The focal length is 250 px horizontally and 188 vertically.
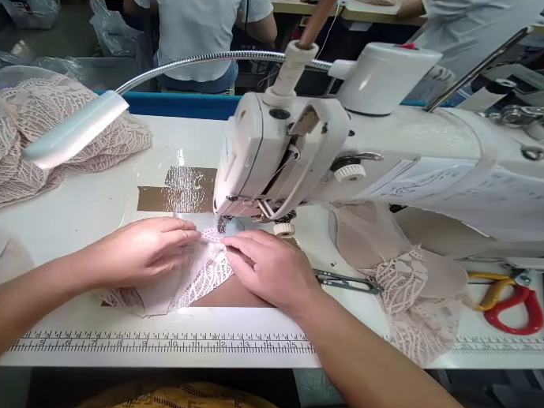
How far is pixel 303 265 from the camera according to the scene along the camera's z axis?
278mm

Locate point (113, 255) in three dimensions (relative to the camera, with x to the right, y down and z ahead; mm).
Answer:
(-138, 59, 185)

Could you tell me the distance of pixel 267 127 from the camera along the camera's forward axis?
161mm

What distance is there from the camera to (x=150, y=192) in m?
0.34

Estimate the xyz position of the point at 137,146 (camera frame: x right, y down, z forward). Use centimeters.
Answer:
(-21.4, -12.8, 37.2)

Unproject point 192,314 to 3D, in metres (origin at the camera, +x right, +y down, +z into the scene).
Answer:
(-0.084, 0.162, 0.246)

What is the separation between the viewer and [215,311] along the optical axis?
0.850 feet

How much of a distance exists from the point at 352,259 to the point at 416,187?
188 mm

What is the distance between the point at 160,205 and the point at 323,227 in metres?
0.24

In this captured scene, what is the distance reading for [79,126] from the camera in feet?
0.38

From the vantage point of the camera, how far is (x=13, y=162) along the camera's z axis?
0.24 m

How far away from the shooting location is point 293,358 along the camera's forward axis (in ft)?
0.83

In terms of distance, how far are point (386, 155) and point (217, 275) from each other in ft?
0.74

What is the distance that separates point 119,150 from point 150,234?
22.9 cm

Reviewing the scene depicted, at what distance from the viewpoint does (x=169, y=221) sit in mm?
258

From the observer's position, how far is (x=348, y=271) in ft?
1.18
